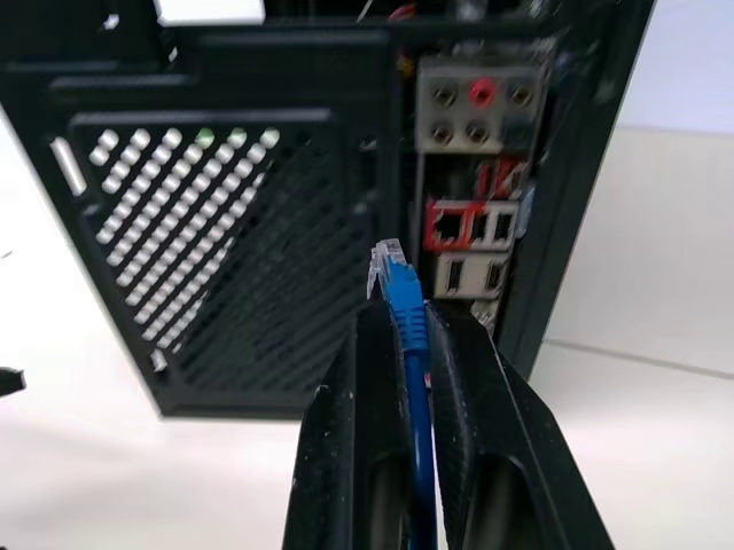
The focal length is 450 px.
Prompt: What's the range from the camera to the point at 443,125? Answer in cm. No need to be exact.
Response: 15

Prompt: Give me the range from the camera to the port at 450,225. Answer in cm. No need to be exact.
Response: 17

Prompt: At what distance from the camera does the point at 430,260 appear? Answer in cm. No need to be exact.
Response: 18

